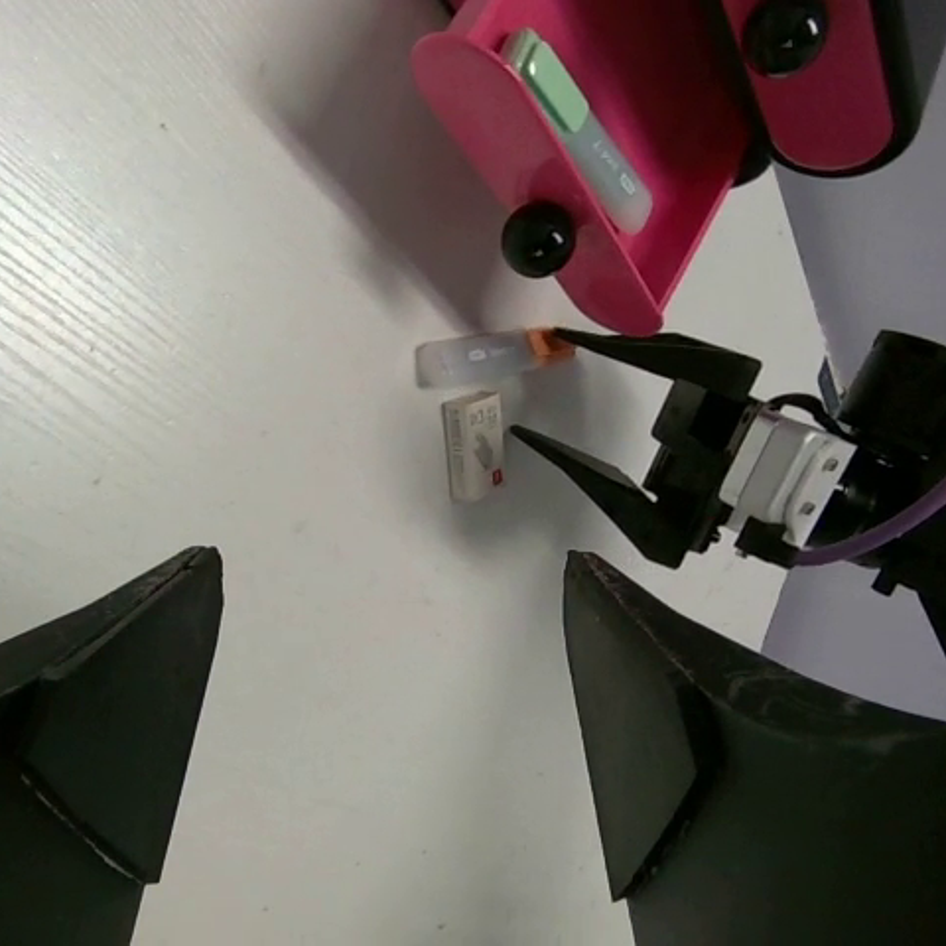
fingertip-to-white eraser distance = 0.263 metres
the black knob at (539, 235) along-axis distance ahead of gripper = 0.189 metres
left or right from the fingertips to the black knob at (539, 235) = right
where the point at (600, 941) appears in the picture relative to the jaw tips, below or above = below
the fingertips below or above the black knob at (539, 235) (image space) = below
